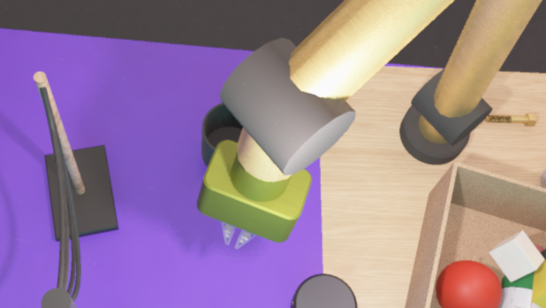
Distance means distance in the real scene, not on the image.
The spot at column 442, row 79 and the spot at column 516, row 223 are 26.5 centimeters apart.
Of the spot at column 18, row 73 and the spot at column 442, row 79, the more distant from the viewpoint is the spot at column 18, row 73.
The spot at column 353, row 232 appears at a camera distance of 109.5 centimeters.
The image puts the block near column 517, row 256 at a depth of 99.6 centimeters.
Along the camera's viewing axis, the spot at column 516, row 223 is 112.1 centimeters out.
The camera sees the spot at column 473, row 279 at a depth of 99.5 centimeters.
